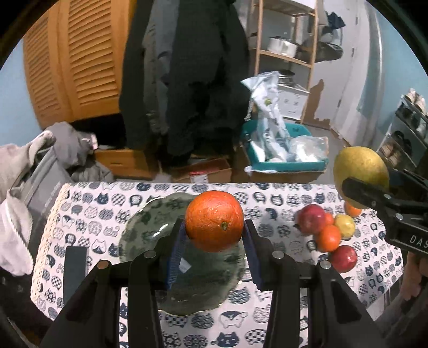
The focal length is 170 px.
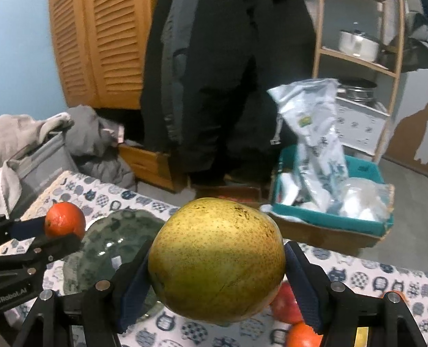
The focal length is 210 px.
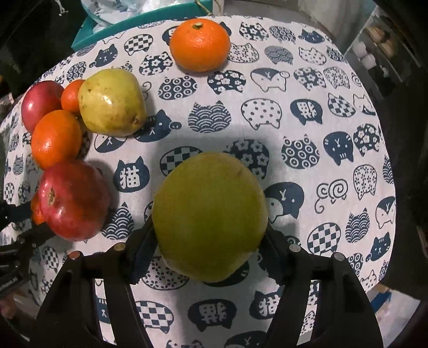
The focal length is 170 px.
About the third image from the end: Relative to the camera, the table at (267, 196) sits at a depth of 15.7 in.
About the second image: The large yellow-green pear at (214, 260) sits 3.3 in from the camera.
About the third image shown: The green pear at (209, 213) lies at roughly 3.1 in from the camera.
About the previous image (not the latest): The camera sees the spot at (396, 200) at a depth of 36.6 in.
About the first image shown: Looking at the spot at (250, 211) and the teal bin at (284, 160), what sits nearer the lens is the spot at (250, 211).
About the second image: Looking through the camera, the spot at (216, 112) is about 21.9 in away.
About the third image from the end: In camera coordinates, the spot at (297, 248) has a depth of 12.5 in.
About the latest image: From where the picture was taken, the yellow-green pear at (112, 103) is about 4.0 in away.
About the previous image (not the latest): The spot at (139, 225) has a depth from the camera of 17.0 in.
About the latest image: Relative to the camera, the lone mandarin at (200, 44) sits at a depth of 4.5 in.
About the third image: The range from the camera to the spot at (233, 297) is 4.2 in.
